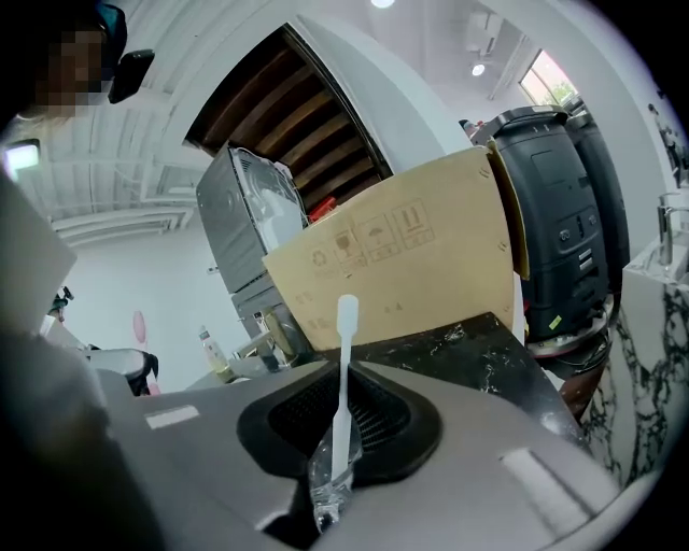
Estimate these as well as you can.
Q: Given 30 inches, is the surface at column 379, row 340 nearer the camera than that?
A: yes
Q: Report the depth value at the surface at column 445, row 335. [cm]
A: approximately 26.6 centimetres
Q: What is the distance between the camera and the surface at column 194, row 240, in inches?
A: approximately 75.9 inches
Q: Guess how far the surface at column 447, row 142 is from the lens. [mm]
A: approximately 353 millimetres
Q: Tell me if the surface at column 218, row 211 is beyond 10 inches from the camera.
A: yes
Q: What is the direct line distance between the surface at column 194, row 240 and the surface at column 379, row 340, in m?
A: approximately 2.940 metres
